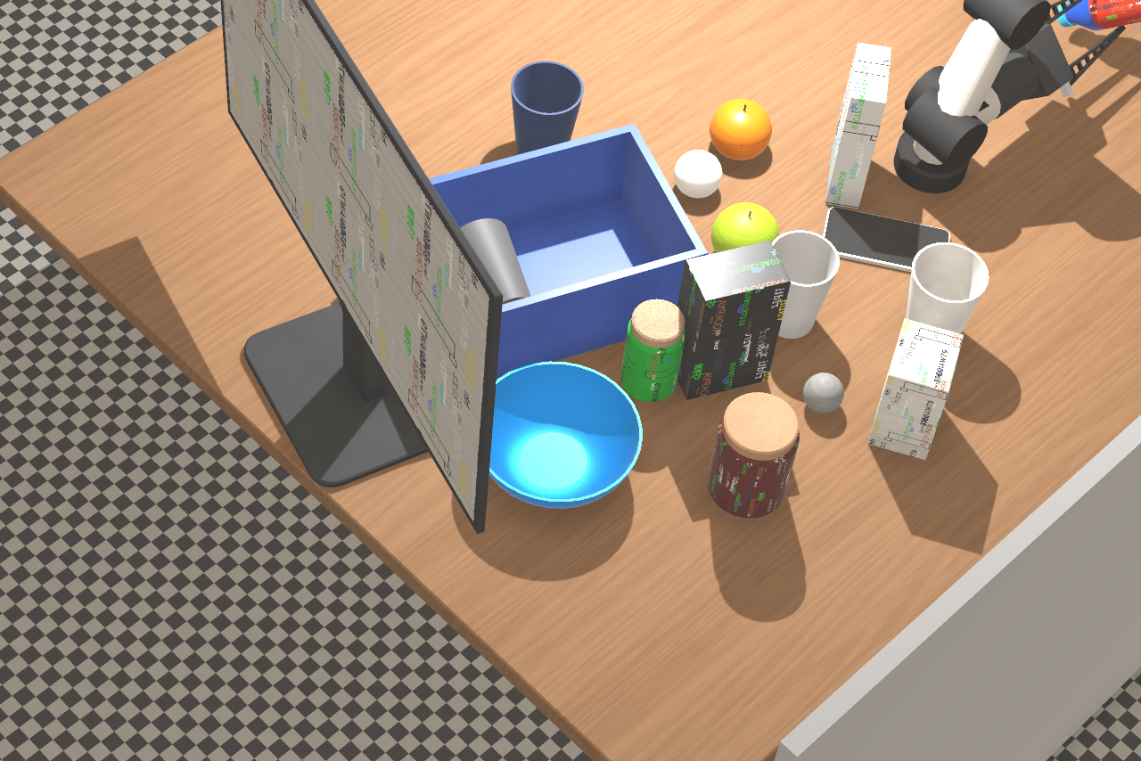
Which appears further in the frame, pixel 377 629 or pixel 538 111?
pixel 377 629

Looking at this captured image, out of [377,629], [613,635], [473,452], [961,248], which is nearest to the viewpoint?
[473,452]

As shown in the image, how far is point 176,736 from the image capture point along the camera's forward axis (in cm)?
301.9

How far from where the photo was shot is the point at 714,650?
2430 mm

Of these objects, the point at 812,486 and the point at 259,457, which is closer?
the point at 812,486

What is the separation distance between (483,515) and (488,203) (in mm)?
507

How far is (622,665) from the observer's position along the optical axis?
7.915 ft

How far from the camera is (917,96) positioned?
107.86 inches

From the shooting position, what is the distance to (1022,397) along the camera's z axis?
264.9 centimetres

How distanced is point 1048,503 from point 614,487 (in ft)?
1.608

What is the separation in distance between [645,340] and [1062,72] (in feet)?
2.169

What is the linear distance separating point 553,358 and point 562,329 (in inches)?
2.01

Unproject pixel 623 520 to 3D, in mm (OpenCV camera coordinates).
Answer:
(56, 149, 2515)

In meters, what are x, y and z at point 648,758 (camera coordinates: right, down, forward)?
(0.077, 0.376, 2.352)

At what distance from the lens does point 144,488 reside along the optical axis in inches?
127.32

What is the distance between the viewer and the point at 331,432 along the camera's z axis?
2.543 metres

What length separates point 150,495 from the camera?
3229 millimetres
